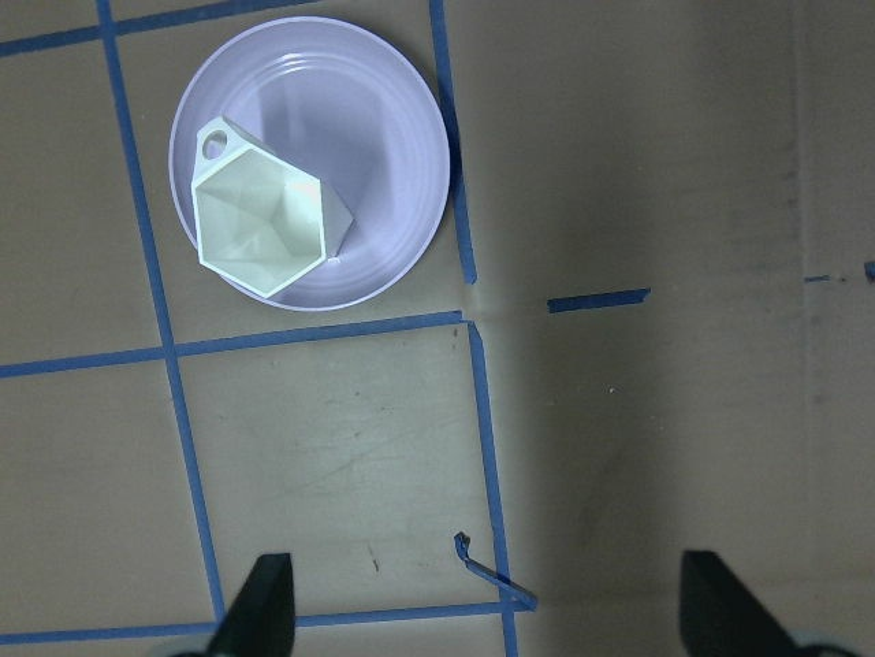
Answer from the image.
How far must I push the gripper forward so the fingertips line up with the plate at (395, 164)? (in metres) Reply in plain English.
It's 0.307 m.
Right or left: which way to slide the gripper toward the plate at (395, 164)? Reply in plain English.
Confirmed: left.
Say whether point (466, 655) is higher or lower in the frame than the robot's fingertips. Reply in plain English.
In the frame, point (466, 655) appears lower than the robot's fingertips.
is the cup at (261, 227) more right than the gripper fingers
No.
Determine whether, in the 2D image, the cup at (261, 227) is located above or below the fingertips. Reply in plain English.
The cup at (261, 227) appears above the fingertips in the 2D image.
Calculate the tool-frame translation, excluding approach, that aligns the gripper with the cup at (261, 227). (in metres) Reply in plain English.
Shift 0.139 m left and 0.099 m up.
